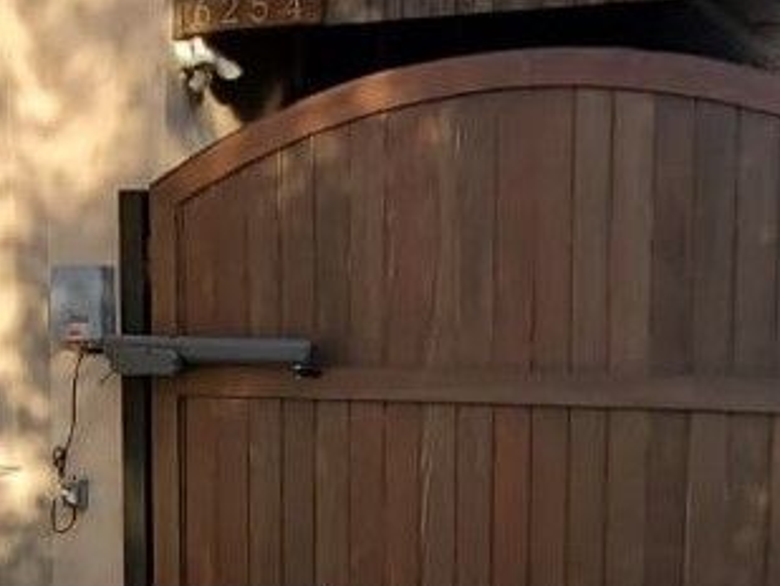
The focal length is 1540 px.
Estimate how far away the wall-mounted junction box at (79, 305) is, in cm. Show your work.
Edges: (83, 263), (84, 347)
Real size: about 32.0 cm
Size in pixels = sqrt((84 - 83)^2 + (347 - 263)^2) = 84 px
Distance from the camera = focal length * real size / size in pixels = 1540 * 32.0 / 84 = 586.7 cm
